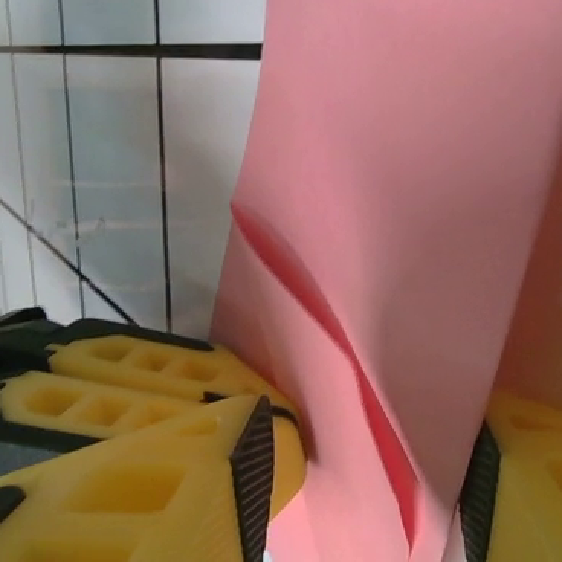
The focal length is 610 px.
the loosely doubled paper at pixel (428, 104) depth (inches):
4
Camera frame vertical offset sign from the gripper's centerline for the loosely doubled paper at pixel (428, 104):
up
